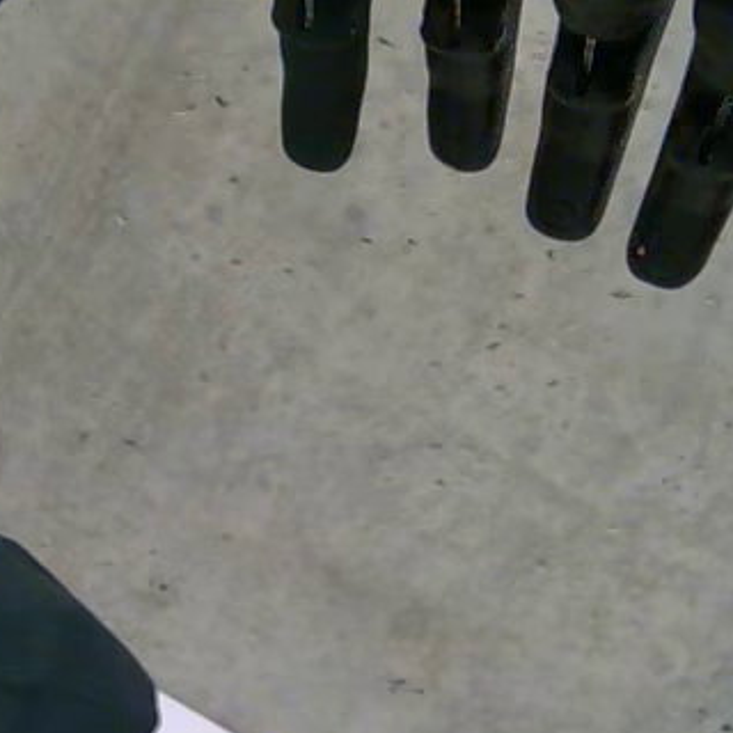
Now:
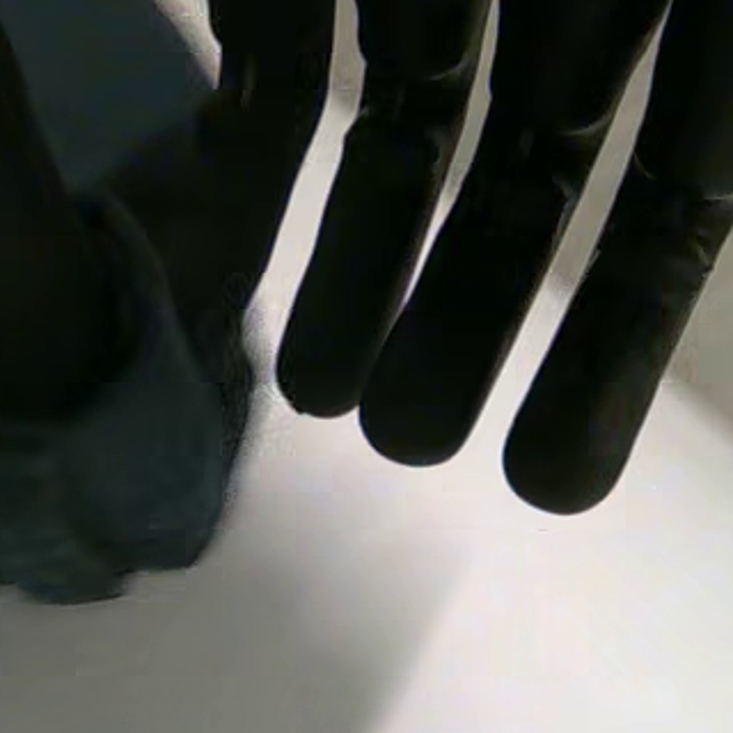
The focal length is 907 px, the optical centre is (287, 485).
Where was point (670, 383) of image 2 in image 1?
out of view
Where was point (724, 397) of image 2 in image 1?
out of view
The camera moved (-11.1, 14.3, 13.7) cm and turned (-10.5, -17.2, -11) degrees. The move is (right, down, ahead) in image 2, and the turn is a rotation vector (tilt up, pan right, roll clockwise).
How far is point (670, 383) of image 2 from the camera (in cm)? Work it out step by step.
Match in image 1: out of view, so can't triangulate
Depth by eye ≈ 61.3 cm
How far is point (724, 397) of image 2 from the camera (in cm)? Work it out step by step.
Match in image 1: out of view, so can't triangulate
Depth by eye ≈ 60.5 cm
